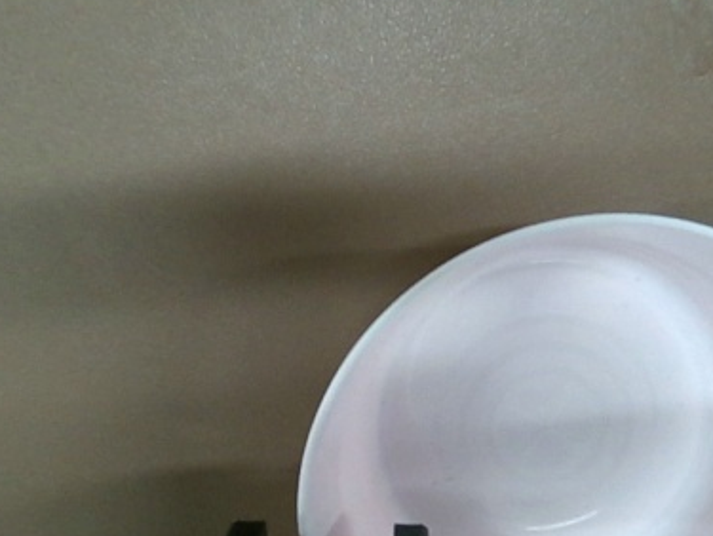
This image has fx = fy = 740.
**Question:** What's the straight distance from point (x=96, y=248) over to point (x=274, y=267)?
Options: 1.5 centimetres | 2.2 centimetres | 3.0 centimetres | 4.3 centimetres
**Answer:** 4.3 centimetres

**Question:** Range to point (x=191, y=533)?
Options: 34.5 centimetres | 19.1 centimetres
**Answer:** 19.1 centimetres

**Question:** From point (x=314, y=211), how far is point (x=263, y=229)?
Options: 2.5 centimetres | 1.3 centimetres
**Answer:** 1.3 centimetres

